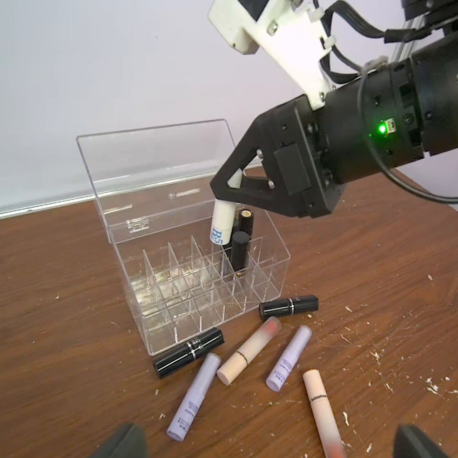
1. L/R offset to the white tube located at <223, 208> from the tips in cm? Roughly is fine.
4 cm left
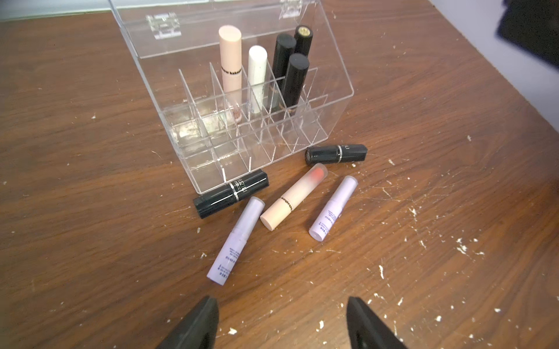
2. L/R offset to the white tube located at <231, 250> from the tips in cm? Roughly is fine.
4 cm left
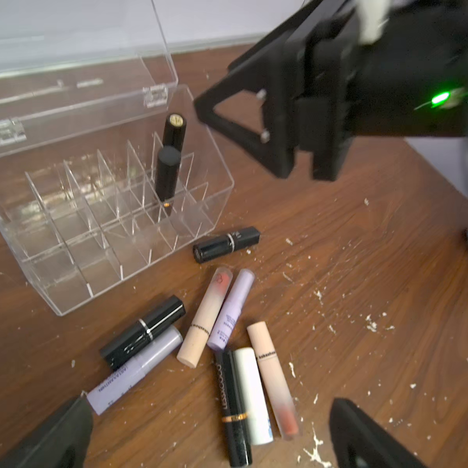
3. L/R offset to the lipstick located at <148, 327> from the tips in cm? Roughly is fine.
5 cm left
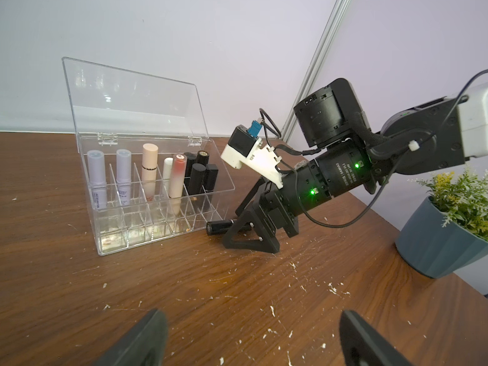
4. L/R offset to the white tube located at <96, 168> from the tips in cm? Roughly is fine.
19 cm left
